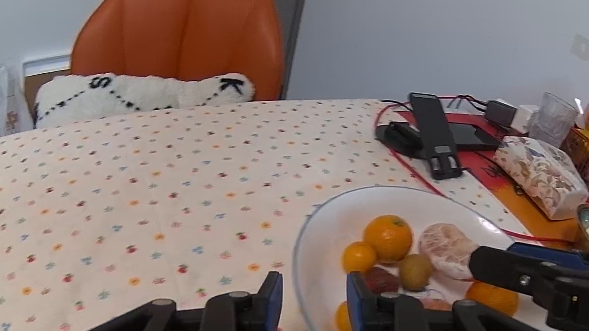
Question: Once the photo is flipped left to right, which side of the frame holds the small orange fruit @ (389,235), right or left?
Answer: left

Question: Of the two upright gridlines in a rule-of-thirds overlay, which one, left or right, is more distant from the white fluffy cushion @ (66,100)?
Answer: right

